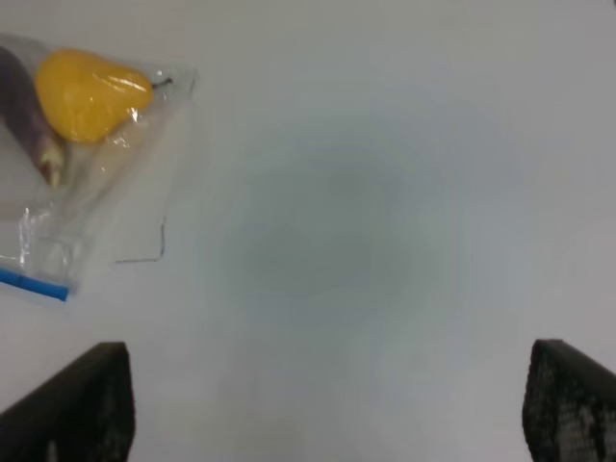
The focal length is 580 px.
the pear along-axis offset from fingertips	39.1 centimeters
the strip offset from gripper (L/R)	20.6 centimeters to the left
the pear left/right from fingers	18.1 centimeters to the left
